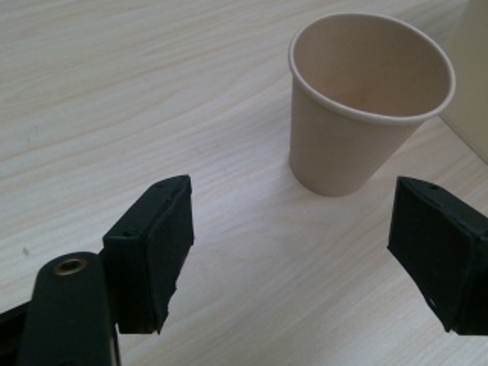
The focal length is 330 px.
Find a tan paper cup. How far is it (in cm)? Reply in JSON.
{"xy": [374, 81], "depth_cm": 19.1}
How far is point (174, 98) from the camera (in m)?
0.238
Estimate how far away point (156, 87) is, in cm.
24.2
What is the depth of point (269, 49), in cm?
27.1
